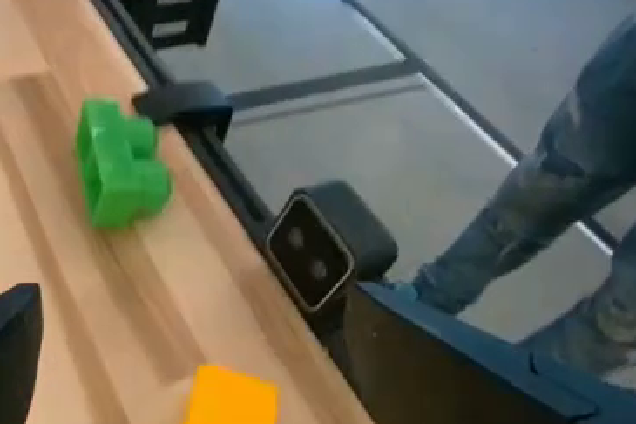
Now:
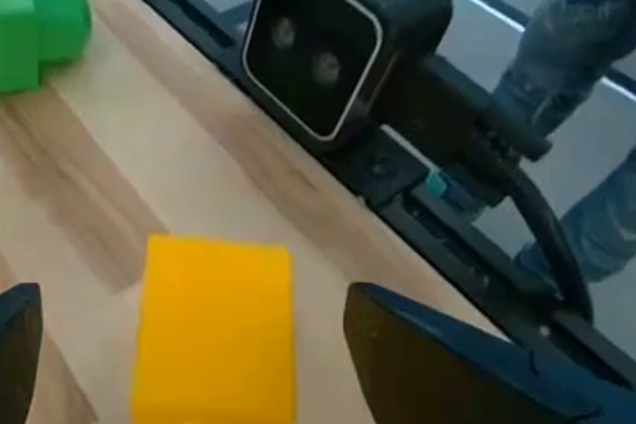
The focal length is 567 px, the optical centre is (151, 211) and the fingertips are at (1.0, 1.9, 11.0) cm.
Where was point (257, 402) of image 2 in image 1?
out of view
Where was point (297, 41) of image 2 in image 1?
[303, 245]
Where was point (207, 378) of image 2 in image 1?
out of view
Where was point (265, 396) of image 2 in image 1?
out of view
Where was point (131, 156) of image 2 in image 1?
[184, 294]
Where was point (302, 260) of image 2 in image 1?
[284, 388]
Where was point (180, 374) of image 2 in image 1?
out of view
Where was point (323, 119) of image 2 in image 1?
[312, 296]
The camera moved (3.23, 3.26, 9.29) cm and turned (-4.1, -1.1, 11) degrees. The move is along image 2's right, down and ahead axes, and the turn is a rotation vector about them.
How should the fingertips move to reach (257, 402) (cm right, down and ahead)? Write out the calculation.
Same point in image 1: out of view, so can't triangulate
Depth ≈ 10.3 cm
Right of the camera = (x - centre x) × depth / focal length = (257 - 151) × 10.3 / 567 = 1.9 cm
Down from the camera = (y - centre y) × depth / focal length = (402 - 211) × 10.3 / 567 = 3.5 cm
Offset = (right, down, depth) - fingertips = (1.9, 3.5, 10.3) - (1.0, 1.9, 11.0) = (0.9, 1.6, -0.7) cm
Between the fingers? maybe
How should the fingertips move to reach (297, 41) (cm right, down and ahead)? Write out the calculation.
Same point in image 1: (303, 245)
Lens distortion: small
Without the rotation = (303, 245) rotated by (4.1, 1.1, -11) degrees = (315, 174)
Parallax in y = 174 - 41 = 133 px
Pixels from centre = 174 - 211 = -37 px
Depth = (focal length × move down - pixels from centre × move ahead) / parallax = (567 × 3.26 - (-37) × 9.29) / 133 = (1848.42 - (-343.73)) / 133 = 2192.15 / 133 = 16.5 cm
Right of the camera = (x - centre x) × depth / focal length = (297 - 151) × 16.5 / 567 = 4.2 cm
Down from the camera = (y - centre y) × depth / focal length = (41 - 211) × 16.5 / 567 = -4.9 cm
Offset = (right, down, depth) - fingertips = (4.2, -4.9, 16.5) - (1.0, 1.9, 11.0) = (3.2, -6.8, 5.5) cm
Between the fingers? no
